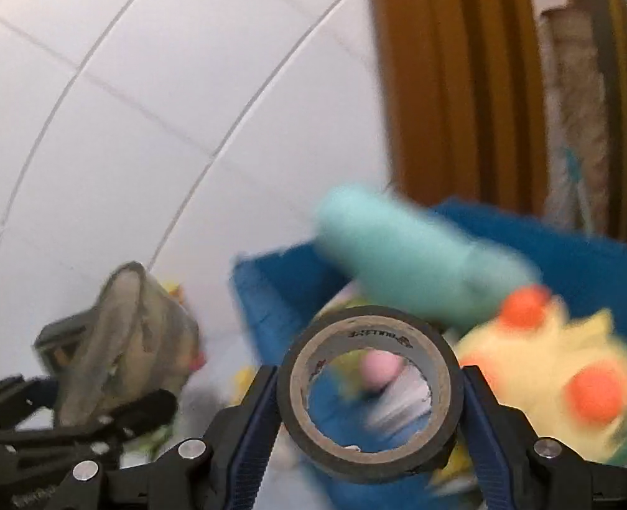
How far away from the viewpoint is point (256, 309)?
41.9 centimetres

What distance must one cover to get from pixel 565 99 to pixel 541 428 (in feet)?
3.881

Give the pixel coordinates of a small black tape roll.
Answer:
(372, 462)

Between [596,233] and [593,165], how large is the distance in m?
0.243

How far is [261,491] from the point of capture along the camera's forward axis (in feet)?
1.626

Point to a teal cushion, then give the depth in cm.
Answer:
(415, 251), 32.1 cm

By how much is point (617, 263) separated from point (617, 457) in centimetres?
28.3

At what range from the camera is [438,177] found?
923 mm

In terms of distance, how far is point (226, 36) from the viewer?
797 mm

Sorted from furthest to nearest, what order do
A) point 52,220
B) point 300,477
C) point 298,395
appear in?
point 52,220
point 300,477
point 298,395

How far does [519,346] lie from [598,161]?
3.736 ft

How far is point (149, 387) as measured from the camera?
0.550ft

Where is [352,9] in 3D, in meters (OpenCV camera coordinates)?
(0.080, -0.642, 0.855)

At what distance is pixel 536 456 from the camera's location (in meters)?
0.063

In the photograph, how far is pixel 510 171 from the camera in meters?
0.941

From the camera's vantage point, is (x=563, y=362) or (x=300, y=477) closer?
(x=563, y=362)

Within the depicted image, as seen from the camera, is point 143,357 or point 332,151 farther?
point 332,151

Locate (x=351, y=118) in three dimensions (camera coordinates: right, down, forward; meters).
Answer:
(0.091, -0.350, 0.941)

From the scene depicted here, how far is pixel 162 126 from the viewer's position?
0.819 metres
